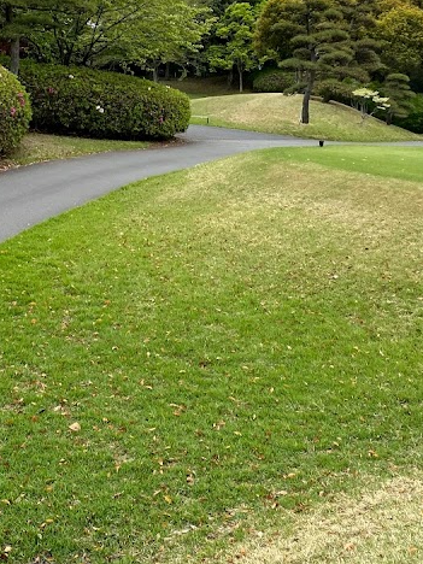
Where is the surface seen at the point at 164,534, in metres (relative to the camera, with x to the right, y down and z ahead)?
(-0.29, 1.45, 4.45)

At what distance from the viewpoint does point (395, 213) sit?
9.76 metres

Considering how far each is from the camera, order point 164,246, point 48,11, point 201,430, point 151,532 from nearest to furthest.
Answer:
point 151,532, point 201,430, point 164,246, point 48,11

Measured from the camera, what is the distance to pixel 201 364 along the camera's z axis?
257 inches

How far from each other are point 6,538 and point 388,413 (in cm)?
314

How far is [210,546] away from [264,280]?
14.1 feet

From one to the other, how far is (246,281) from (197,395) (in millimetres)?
2522

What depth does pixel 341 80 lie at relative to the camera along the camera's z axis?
28.3 meters

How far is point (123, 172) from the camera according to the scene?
14295 mm

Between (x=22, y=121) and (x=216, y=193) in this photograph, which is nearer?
(x=216, y=193)

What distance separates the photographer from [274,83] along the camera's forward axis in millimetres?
36735

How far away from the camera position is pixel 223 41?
40.8 meters

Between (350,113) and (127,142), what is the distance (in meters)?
15.2

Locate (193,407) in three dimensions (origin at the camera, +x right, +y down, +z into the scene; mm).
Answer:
(-157, 960, 5835)

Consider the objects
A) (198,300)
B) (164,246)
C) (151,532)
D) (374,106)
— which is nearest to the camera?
(151,532)

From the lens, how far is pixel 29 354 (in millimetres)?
6306

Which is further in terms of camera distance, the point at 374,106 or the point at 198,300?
the point at 374,106

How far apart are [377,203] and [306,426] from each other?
17.2 feet

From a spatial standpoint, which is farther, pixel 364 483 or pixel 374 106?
pixel 374 106

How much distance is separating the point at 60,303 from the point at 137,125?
12669mm

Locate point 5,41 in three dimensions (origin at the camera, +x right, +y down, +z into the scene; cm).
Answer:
(-619, -721, 2025)

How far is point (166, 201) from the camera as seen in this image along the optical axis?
37.9 ft

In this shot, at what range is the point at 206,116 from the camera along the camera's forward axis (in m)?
29.0
